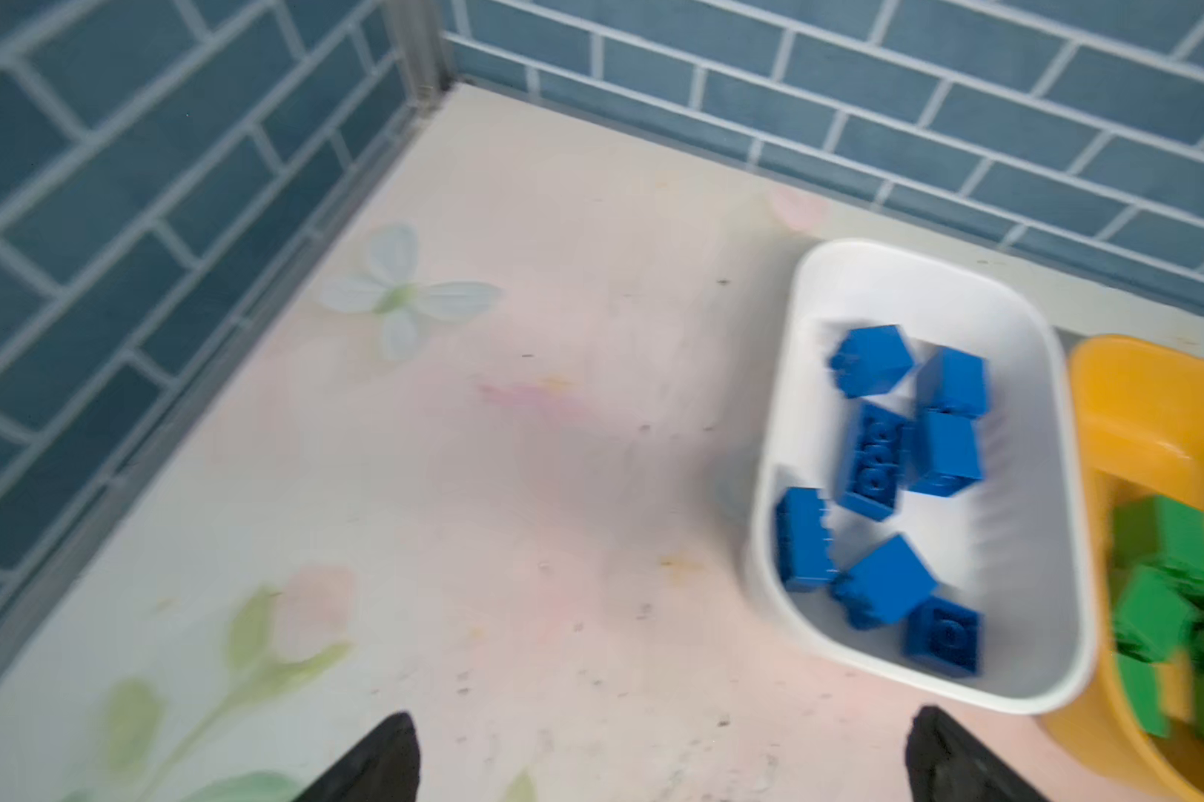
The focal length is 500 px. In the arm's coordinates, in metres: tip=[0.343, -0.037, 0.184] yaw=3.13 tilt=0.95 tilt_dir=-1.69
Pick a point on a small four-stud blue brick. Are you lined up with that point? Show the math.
Small four-stud blue brick: at (869, 362)
Going straight down, the gripper lands at: (606, 715)
Offset right in the image ≈ 0.155 m
Offset up in the image ≈ 0.183 m
Image right, in the arm's axes = (cos(yaw), sin(yaw)) = (cos(3.13), sin(3.13)) = (-1.000, 0.012)
Image up, in the arm's axes = (-sin(yaw), cos(yaw)) = (-0.012, -1.000)
Move = offset right × image right + offset up × image up = 0.155 × (-1.000, 0.012) + 0.183 × (-0.012, -1.000) = (-0.157, -0.181) m
Goal = tip + move = (0.343, -0.037) + (-0.157, -0.181) = (0.186, -0.218) m
Distance to move = √((-0.157)² + (-0.181)²) = 0.240 m
Lined up (within 0.02 m)? 0.240 ≥ 0.02, so no
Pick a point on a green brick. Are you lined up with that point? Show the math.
Green brick: at (1136, 671)
Going straight down, the gripper lands at: (606, 715)
Offset right in the image ≈ 0.269 m
Offset up in the image ≈ 0.017 m
Image right, in the arm's axes = (cos(yaw), sin(yaw)) = (cos(3.13), sin(3.13)) = (-1.000, 0.012)
Image up, in the arm's axes = (-sin(yaw), cos(yaw)) = (-0.012, -1.000)
Move = offset right × image right + offset up × image up = 0.269 × (-1.000, 0.012) + 0.017 × (-0.012, -1.000) = (-0.269, -0.014) m
Goal = tip + move = (0.343, -0.037) + (-0.269, -0.014) = (0.074, -0.051) m
Distance to move = √((-0.269)² + (-0.014)²) = 0.269 m
Lined up (within 0.02 m)? 0.269 ≥ 0.02, so no
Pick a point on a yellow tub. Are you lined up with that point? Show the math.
Yellow tub: at (1195, 433)
Going straight down, the gripper lands at: (606, 715)
Offset right in the image ≈ 0.389 m
Offset up in the image ≈ 0.156 m
Image right, in the arm's axes = (cos(yaw), sin(yaw)) = (cos(3.13), sin(3.13)) = (-1.000, 0.012)
Image up, in the arm's axes = (-sin(yaw), cos(yaw)) = (-0.012, -1.000)
Move = offset right × image right + offset up × image up = 0.389 × (-1.000, 0.012) + 0.156 × (-0.012, -1.000) = (-0.391, -0.151) m
Goal = tip + move = (0.343, -0.037) + (-0.391, -0.151) = (-0.048, -0.188) m
Distance to move = √((-0.391)² + (-0.151)²) = 0.419 m
Lined up (within 0.02 m)? 0.419 ≥ 0.02, so no
